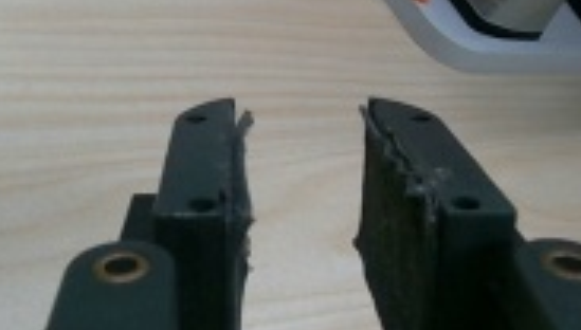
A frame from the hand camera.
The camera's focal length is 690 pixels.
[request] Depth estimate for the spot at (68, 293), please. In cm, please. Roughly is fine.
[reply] 6
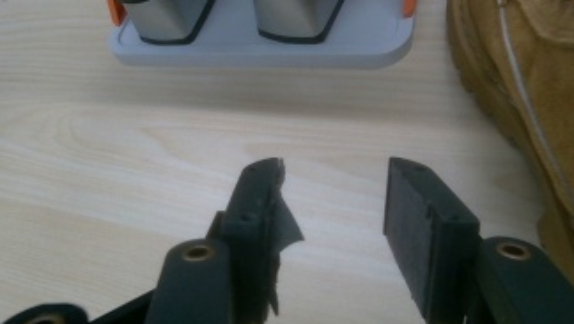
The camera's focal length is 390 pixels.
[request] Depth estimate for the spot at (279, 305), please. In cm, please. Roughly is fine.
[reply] 20
